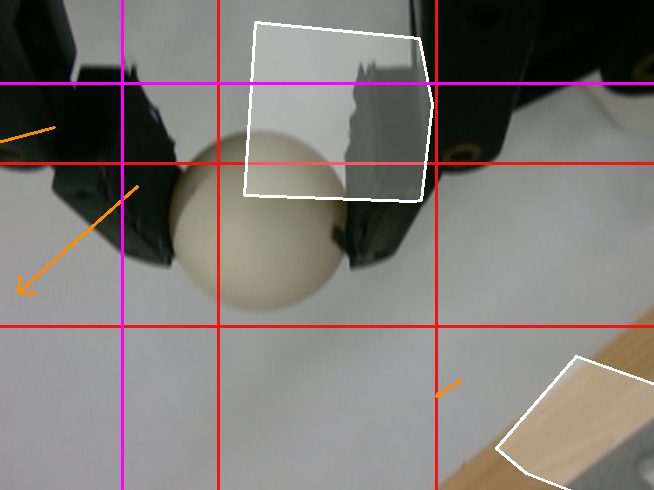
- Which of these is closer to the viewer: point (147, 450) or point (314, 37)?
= point (314, 37)
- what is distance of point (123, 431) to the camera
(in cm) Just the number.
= 30.0
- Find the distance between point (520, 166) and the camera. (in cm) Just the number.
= 25.7
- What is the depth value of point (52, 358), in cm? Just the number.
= 28.0
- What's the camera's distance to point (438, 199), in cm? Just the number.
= 26.1
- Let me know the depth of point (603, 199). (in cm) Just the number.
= 26.6
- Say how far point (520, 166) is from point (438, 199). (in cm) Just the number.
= 4.9
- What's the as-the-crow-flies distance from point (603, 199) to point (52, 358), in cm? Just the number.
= 35.7
